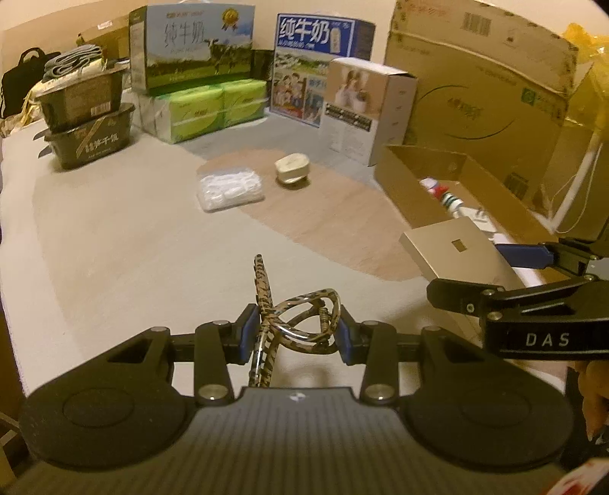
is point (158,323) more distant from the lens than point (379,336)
Yes.

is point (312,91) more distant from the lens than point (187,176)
Yes.

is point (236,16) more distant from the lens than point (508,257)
Yes.

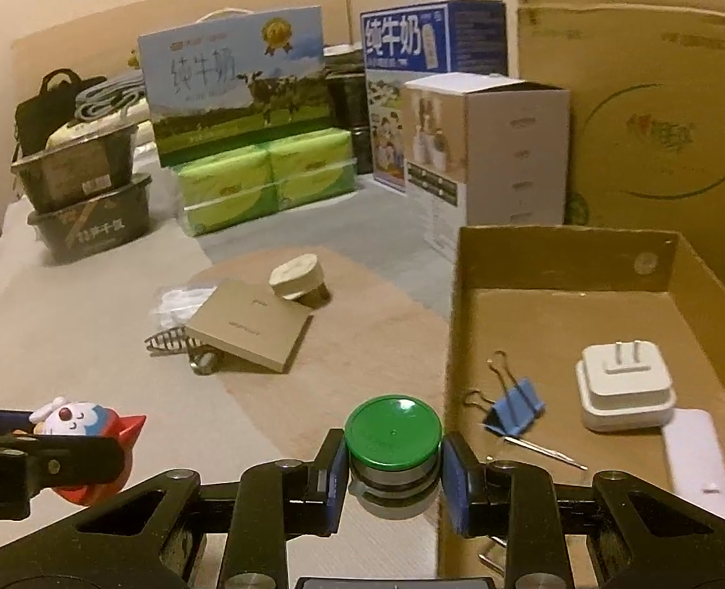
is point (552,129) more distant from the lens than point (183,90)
No.

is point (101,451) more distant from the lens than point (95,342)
No.

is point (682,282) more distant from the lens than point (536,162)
No.

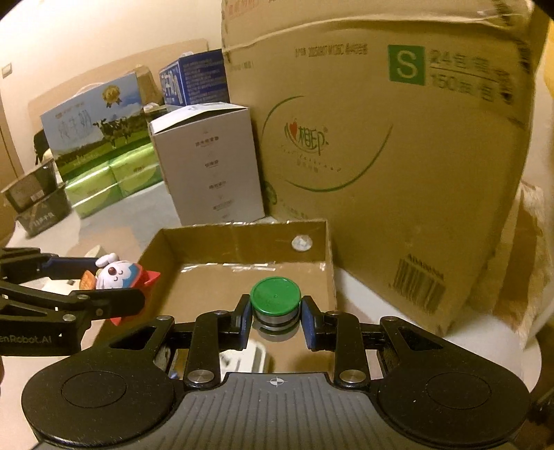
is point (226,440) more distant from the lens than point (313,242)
No.

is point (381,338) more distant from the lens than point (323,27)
No.

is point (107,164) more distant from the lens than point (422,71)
Yes.

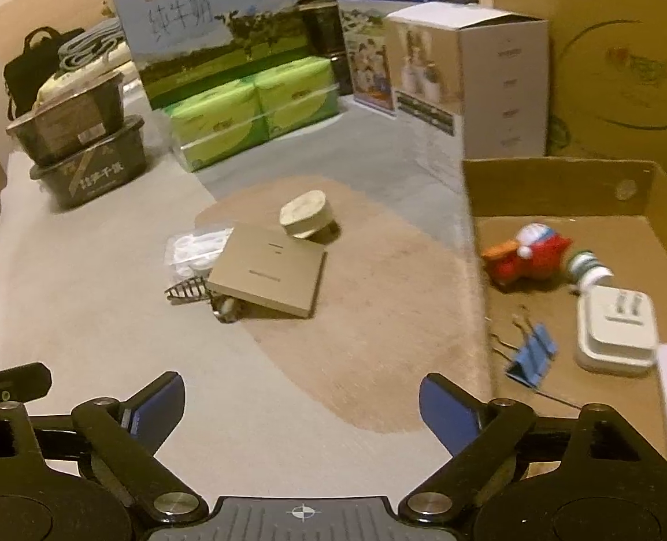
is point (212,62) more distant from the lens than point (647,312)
Yes.

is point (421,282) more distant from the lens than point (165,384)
Yes.

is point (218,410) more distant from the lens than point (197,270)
No.

